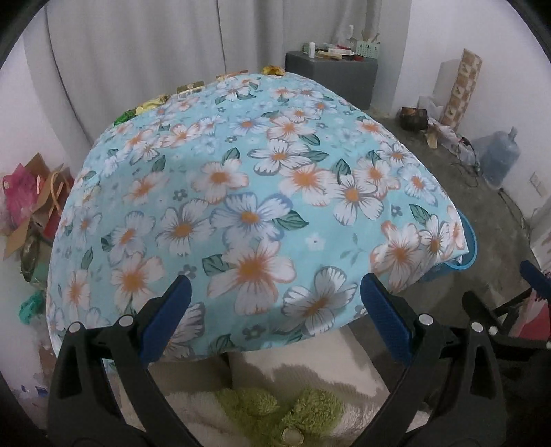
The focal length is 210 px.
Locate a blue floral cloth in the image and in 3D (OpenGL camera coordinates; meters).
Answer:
(262, 179), at (-0.016, 0.047, -0.241)

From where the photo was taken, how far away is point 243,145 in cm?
28.6

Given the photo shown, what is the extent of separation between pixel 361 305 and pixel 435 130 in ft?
5.18

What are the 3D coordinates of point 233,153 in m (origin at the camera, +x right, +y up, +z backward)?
(-0.057, 0.090, -0.274)

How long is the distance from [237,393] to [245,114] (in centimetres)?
40.2

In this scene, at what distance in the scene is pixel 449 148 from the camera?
3.595ft

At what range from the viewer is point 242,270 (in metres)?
0.18

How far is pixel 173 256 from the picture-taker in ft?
0.62

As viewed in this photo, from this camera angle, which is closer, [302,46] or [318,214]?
[318,214]

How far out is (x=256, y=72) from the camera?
995 mm

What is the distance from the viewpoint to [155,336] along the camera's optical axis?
0.213 ft

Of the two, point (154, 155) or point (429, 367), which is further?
point (154, 155)

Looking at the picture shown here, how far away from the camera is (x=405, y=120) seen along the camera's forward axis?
1.18 m

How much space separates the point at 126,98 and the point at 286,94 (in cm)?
93.8

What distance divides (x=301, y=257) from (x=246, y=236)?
0.06m

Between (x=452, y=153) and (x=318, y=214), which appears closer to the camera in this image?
(x=318, y=214)

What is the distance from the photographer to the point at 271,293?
0.16 metres

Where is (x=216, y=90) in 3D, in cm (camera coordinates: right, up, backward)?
(-14.2, 30.9, -42.4)
